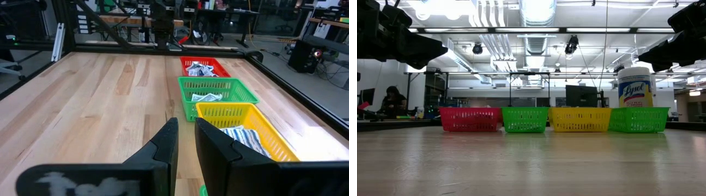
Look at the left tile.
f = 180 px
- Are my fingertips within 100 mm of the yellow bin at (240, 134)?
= no
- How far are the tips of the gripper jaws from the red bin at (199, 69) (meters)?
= 0.386
